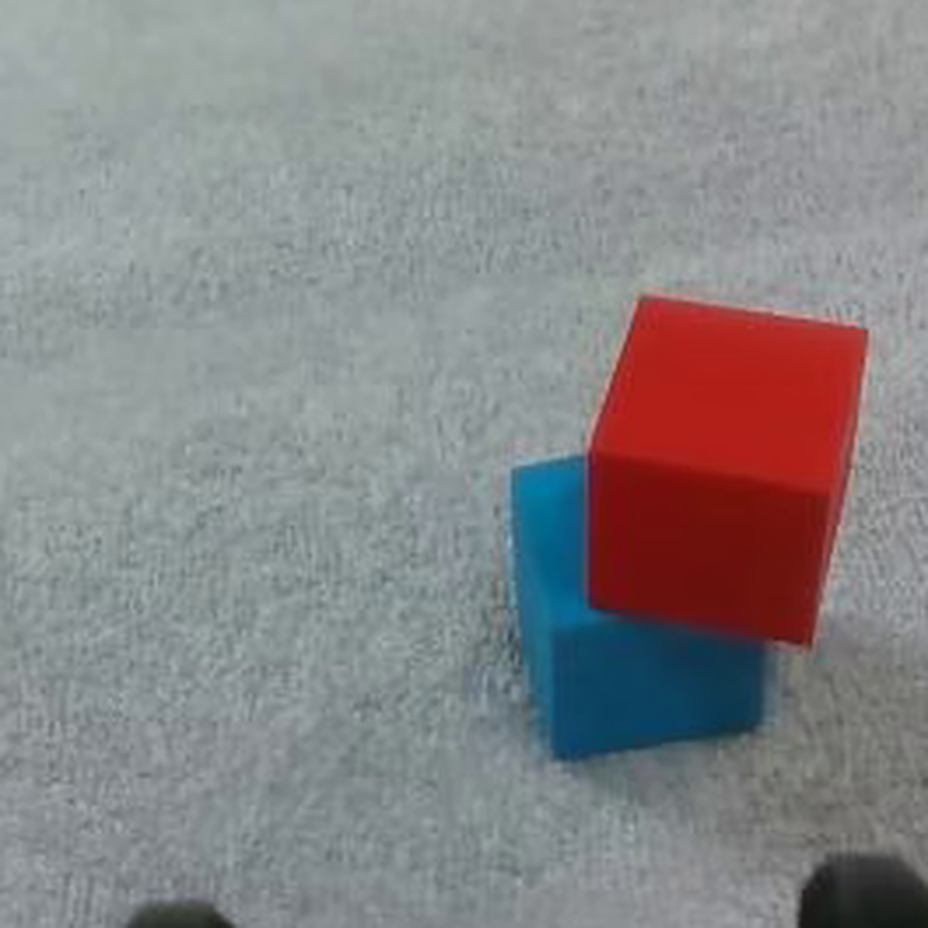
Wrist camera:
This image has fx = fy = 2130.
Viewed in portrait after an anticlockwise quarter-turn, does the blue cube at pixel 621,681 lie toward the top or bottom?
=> top
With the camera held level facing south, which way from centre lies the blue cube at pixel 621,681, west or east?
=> west
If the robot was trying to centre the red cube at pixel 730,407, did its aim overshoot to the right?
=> no
